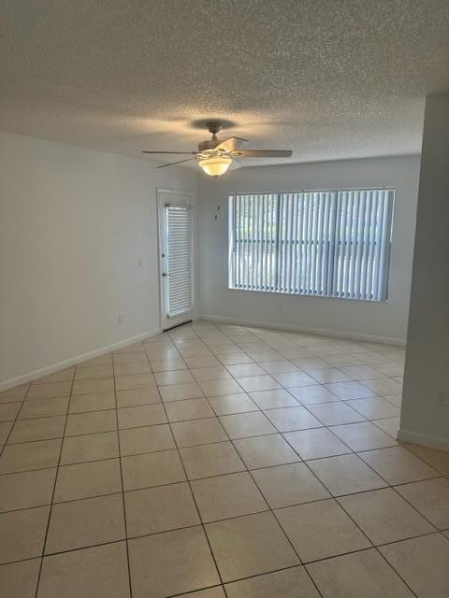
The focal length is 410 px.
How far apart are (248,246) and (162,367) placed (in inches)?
101

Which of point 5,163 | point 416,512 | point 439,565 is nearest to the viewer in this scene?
point 439,565

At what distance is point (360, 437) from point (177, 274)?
12.4 ft

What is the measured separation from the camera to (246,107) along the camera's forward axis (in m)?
2.83

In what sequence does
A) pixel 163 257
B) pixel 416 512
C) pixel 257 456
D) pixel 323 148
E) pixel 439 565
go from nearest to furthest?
pixel 439 565
pixel 416 512
pixel 257 456
pixel 323 148
pixel 163 257

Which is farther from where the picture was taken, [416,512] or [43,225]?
[43,225]

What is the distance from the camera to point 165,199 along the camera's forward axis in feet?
18.7

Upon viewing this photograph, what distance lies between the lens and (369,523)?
215 cm

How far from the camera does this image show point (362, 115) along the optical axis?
3055mm

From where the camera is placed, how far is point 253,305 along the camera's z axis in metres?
6.30

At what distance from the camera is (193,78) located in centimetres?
225

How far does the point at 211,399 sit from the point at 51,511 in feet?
5.51

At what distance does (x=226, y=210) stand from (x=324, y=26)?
4.56 m

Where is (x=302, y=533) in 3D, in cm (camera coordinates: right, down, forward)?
(40, 121, 208)

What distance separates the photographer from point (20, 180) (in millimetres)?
3727

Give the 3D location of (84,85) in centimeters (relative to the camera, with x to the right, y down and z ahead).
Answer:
(-83, -126, 239)

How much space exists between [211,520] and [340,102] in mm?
2710

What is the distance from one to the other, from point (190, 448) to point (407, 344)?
171cm

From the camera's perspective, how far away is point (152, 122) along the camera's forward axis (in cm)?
323

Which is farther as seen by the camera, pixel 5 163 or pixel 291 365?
pixel 291 365

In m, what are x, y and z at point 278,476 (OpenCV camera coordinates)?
(0.34, 1.11, 2.54)

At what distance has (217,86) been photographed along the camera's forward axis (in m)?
2.38

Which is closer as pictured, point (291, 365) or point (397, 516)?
point (397, 516)
